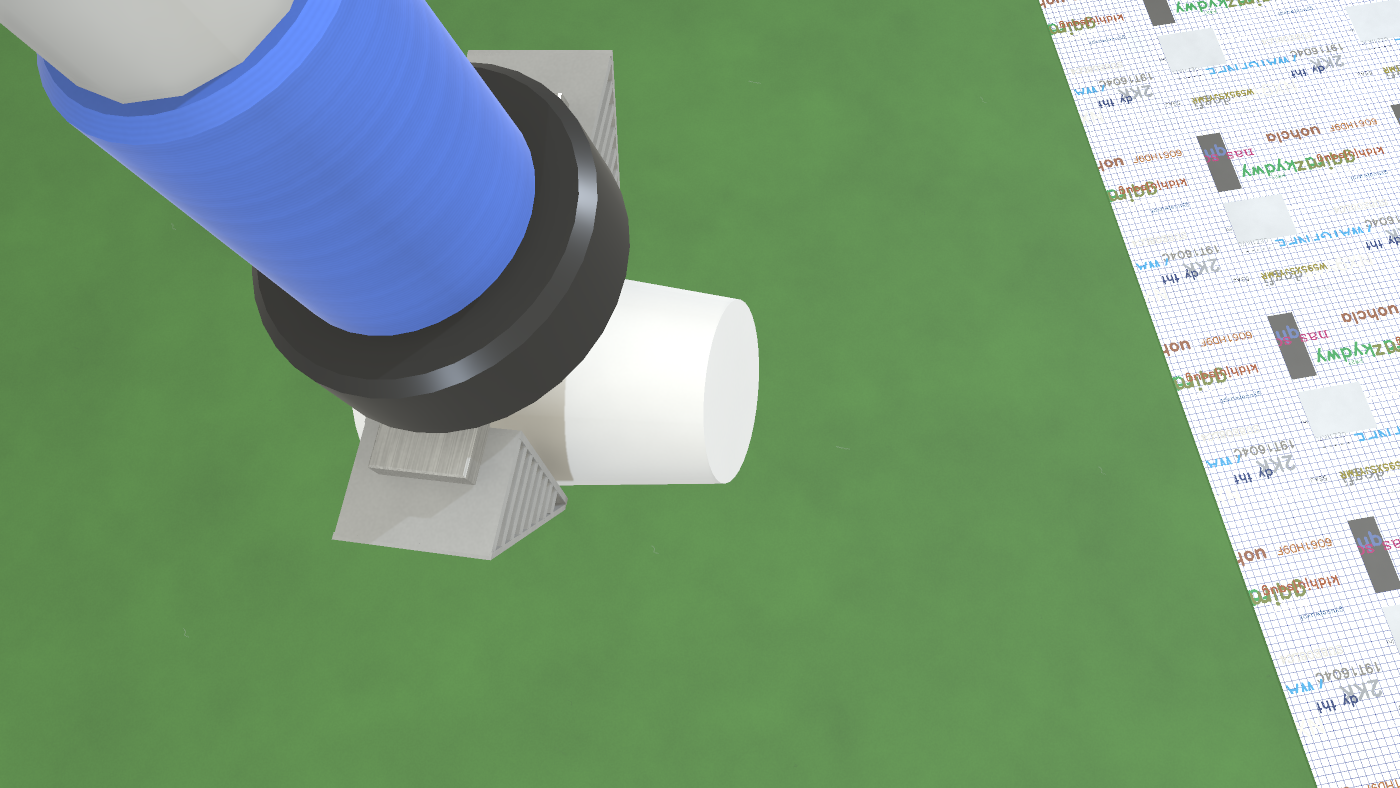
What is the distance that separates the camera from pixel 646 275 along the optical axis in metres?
0.676

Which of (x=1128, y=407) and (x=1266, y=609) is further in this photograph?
(x=1266, y=609)

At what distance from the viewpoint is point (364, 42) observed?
0.206 meters

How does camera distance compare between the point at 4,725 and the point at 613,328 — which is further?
the point at 4,725

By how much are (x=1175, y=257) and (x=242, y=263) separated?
123.6cm

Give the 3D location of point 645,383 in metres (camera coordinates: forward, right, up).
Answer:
(0.324, -0.013, 0.003)

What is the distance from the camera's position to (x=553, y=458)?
0.338 meters

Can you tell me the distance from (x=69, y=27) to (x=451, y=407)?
0.109 meters

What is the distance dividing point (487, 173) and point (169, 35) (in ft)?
0.229

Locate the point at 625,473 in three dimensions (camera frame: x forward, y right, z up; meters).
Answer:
(0.339, -0.019, -0.020)

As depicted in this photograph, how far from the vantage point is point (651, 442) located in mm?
328

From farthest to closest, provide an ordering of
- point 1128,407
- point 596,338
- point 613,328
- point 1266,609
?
point 1266,609
point 1128,407
point 613,328
point 596,338

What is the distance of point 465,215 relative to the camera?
0.244m

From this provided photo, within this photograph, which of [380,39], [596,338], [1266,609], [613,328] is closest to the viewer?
[380,39]

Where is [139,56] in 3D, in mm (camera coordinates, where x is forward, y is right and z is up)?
(188, -79, 47)

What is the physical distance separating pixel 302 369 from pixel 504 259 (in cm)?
5.0

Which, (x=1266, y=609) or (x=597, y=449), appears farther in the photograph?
(x=1266, y=609)

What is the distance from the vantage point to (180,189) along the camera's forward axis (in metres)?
0.213

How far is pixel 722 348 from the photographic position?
1.091ft

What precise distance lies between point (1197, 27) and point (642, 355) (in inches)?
64.47

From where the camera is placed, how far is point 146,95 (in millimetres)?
197

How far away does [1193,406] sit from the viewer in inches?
60.36
